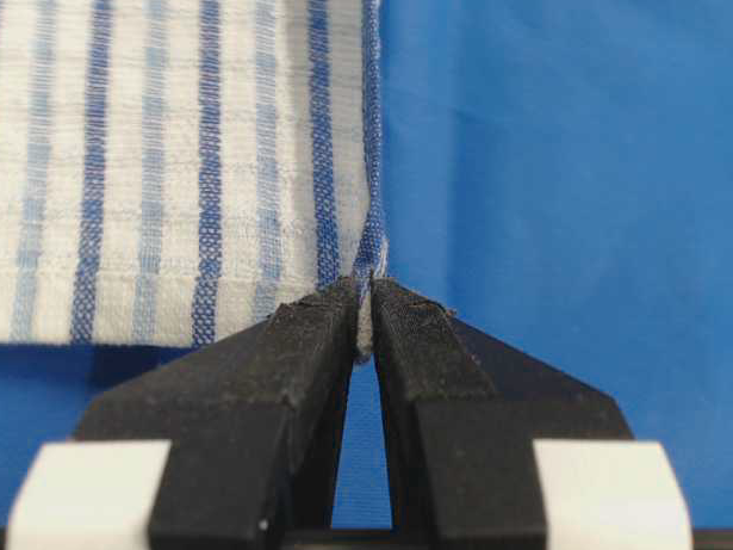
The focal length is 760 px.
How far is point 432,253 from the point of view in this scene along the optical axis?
0.667 ft

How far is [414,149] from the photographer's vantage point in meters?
0.206

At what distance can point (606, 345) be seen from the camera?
0.695ft

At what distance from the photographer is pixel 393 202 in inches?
7.98

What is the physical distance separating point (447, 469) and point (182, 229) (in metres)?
0.127

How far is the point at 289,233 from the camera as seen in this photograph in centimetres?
18.8

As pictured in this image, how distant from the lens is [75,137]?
7.41 inches

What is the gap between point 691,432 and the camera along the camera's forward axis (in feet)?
0.705

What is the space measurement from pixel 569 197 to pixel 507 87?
3.6 cm

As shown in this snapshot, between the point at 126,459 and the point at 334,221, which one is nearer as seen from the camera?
the point at 126,459

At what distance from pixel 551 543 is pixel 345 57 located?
0.158 meters

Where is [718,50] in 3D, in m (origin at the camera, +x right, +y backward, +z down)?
(0.109, -0.236, -0.070)

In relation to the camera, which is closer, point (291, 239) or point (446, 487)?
point (446, 487)

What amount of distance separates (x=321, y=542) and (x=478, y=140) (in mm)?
155

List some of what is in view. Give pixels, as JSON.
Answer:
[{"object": "hem", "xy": [368, 260]}]

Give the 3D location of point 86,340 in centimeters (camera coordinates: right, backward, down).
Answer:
(-6.5, -17.6, 1.5)

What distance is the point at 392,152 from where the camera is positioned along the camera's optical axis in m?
0.205

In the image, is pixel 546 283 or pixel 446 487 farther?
pixel 546 283
